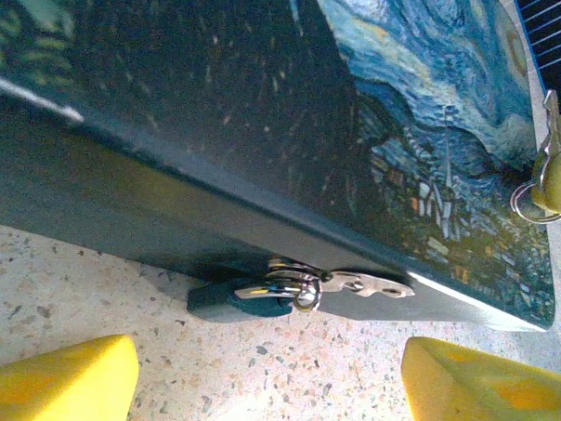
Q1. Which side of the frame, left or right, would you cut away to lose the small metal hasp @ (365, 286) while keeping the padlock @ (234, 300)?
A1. Right

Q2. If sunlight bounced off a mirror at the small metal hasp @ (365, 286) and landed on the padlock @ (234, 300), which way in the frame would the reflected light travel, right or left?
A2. Left

